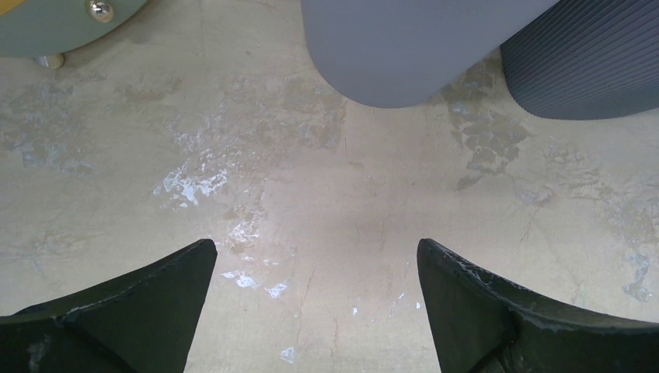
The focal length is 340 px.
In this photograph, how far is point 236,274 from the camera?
361 millimetres

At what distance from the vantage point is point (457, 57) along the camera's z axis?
0.25m

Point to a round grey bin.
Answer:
[412,46]

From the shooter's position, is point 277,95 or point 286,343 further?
point 277,95

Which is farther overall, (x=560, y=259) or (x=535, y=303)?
(x=560, y=259)

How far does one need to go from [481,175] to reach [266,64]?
0.28 m

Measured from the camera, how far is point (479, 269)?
0.11 metres

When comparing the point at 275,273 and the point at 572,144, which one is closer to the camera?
the point at 275,273

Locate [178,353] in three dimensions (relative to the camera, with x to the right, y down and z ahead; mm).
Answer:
(-52, 55, 111)

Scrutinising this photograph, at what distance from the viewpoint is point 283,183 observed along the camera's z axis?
0.38 m

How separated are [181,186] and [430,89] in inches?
11.13

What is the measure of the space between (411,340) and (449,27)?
0.32 meters

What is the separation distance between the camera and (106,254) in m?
0.35

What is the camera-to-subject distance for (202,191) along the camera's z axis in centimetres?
36.7

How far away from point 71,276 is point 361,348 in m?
0.32

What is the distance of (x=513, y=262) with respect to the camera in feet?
1.28

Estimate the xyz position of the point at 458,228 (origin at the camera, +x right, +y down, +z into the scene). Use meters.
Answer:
(0.144, 0.044, 0.388)

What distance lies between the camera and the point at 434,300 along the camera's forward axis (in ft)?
0.41
